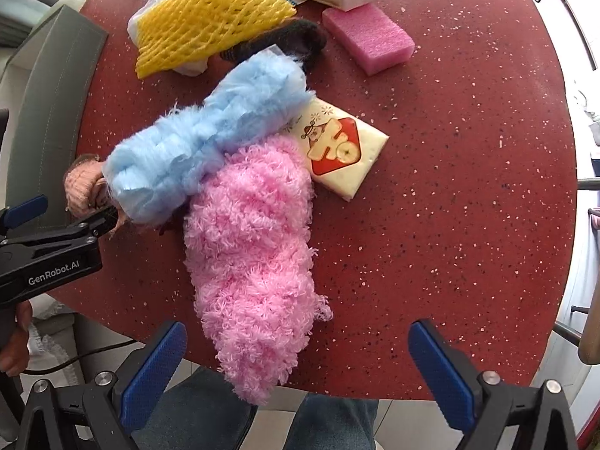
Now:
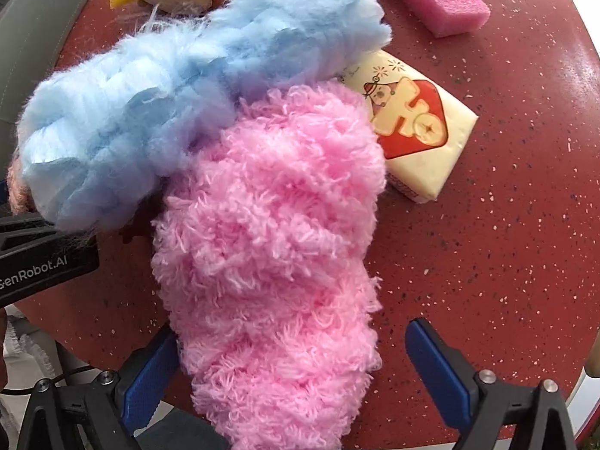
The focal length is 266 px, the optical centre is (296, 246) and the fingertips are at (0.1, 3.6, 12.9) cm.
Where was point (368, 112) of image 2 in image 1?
[305, 148]
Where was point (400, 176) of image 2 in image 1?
[328, 185]
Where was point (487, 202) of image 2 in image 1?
[409, 196]
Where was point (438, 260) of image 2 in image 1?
[369, 240]
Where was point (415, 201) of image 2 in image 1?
[345, 200]
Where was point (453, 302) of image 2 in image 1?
[386, 271]
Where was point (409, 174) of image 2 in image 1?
[333, 183]
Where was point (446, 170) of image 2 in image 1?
[359, 178]
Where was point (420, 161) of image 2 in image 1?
[340, 174]
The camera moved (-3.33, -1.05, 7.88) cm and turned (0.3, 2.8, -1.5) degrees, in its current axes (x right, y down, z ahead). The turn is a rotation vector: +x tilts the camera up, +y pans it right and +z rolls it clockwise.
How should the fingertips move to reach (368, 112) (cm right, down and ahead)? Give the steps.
In image 1: (305, 148)
Lens distortion: too large to triangulate
Depth by eye: about 11.0 cm
Right of the camera: about 3.4 cm
Down from the camera: about -6.3 cm
Offset = (right, down, depth) - fingertips = (3.4, -6.3, 11.0) - (0.1, 3.6, 12.9) = (3.3, -9.9, -1.9) cm
Would the fingertips close on that exact spot? no
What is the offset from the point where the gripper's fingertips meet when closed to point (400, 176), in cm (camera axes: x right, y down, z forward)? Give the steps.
In image 1: (328, 185)
Lens distortion: too large to triangulate
Depth by eye: about 11.5 cm
Right of the camera: about 4.9 cm
Down from the camera: about -3.3 cm
Offset = (right, down, depth) - fingertips = (4.9, -3.3, 11.5) - (0.1, 3.6, 12.9) = (4.8, -6.9, -1.4) cm
Would the fingertips close on that exact spot? no
